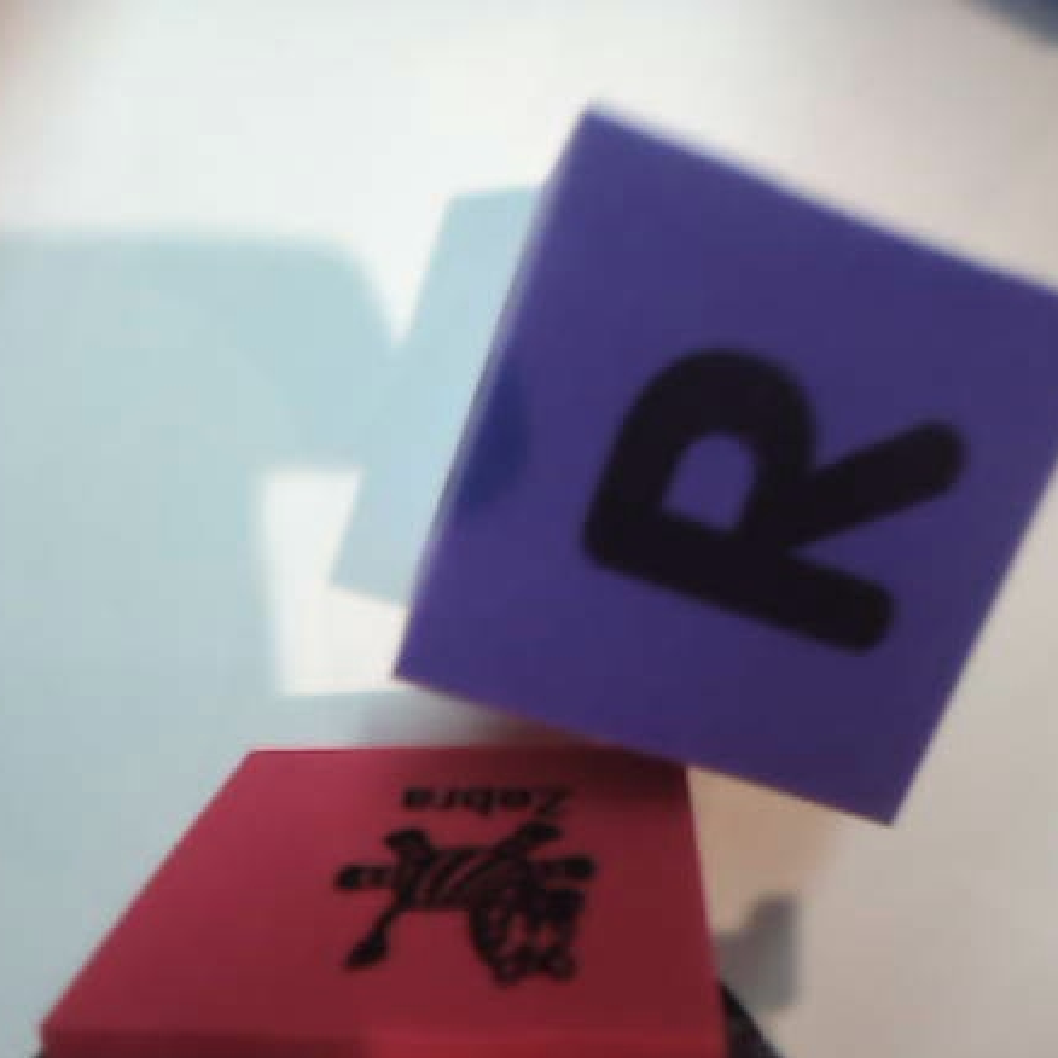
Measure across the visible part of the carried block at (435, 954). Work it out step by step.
Actual span ~ 4.9 cm
Opposite edges: (97, 954), (711, 954)
Span in pixels = 711 - 97 = 614 px
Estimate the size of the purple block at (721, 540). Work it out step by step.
Actual span ~ 5.0 cm
Opposite edges: (640, 750), (847, 216)
Span in pixels = sqrt((847 - 640)**2 + (750 - 216)**2) = 573 px
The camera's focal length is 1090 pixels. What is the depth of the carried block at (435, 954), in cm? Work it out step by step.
Distance from the camera = focal length * actual span / span in pixels = 1090 * 4.9 / 614 = 8.7 cm
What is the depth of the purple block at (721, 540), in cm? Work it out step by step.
Distance from the camera = focal length * actual span / span in pixels = 1090 * 5.0 / 573 = 9.5 cm
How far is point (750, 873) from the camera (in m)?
0.16
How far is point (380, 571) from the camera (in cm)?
14.9
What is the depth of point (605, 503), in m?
0.10
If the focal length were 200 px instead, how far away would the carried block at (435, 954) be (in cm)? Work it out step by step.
Distance from the camera = focal length * actual span / span in pixels = 200 * 4.9 / 614 = 1.6 cm
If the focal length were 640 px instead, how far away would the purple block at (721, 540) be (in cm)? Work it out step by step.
Distance from the camera = focal length * actual span / span in pixels = 640 * 5.0 / 573 = 5.6 cm
